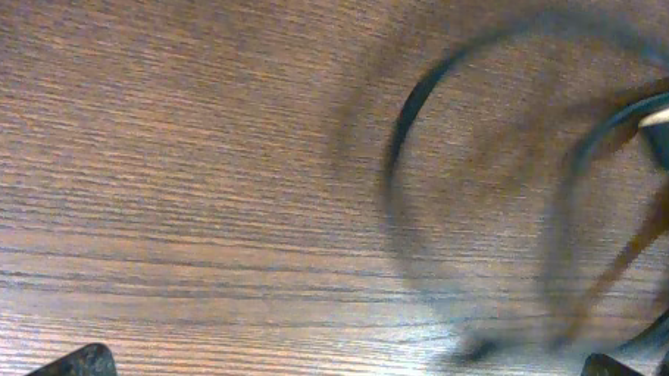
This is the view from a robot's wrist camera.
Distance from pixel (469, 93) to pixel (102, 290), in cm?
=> 14.7 cm
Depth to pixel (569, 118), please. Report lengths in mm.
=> 187 mm
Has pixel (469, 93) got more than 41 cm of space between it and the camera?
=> No
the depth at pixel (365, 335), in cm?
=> 18.1 cm
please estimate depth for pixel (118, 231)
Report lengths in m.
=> 0.161 m
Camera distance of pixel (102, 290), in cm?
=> 16.2 cm
